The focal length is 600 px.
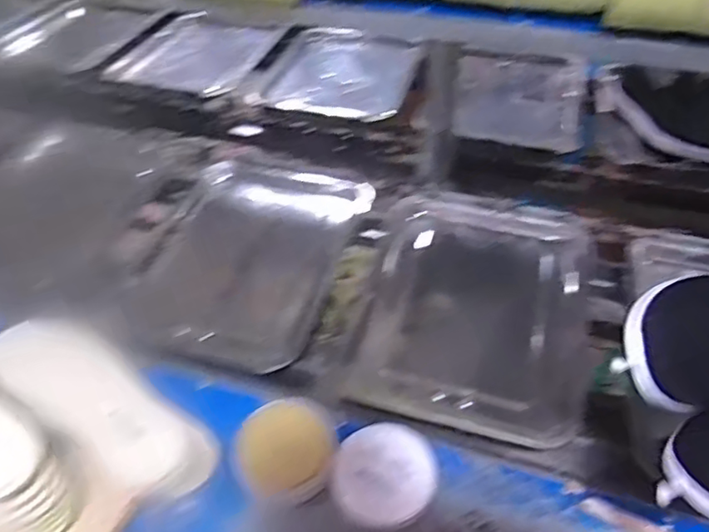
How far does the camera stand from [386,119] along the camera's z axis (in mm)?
1035

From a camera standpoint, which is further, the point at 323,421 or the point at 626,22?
the point at 323,421

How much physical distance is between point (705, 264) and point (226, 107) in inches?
31.44

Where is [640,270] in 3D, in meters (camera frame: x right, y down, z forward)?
(0.372, 0.006, 0.787)

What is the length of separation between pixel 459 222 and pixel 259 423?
0.410 m

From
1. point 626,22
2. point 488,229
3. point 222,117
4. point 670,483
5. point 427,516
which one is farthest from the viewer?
point 222,117

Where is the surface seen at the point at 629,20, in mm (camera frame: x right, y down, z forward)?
(226, -202, 496)

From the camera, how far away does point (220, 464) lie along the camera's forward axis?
0.604 m

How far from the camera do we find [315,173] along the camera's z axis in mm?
920

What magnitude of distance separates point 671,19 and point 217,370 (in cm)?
57.2

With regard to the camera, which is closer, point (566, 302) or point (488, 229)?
point (566, 302)

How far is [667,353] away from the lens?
1.902 feet

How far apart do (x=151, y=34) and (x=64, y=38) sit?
0.303 meters

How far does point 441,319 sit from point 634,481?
2.244ft

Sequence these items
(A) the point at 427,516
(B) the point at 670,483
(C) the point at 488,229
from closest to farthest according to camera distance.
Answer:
(B) the point at 670,483 < (A) the point at 427,516 < (C) the point at 488,229

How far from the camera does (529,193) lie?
3.348 ft

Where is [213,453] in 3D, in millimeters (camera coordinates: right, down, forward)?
(-140, 187, 601)

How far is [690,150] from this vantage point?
3.128 feet

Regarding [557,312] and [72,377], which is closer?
[72,377]

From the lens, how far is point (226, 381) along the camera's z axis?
0.702 metres

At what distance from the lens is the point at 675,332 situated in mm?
560

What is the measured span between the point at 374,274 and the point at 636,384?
497 mm

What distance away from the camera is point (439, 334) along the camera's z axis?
4.201ft
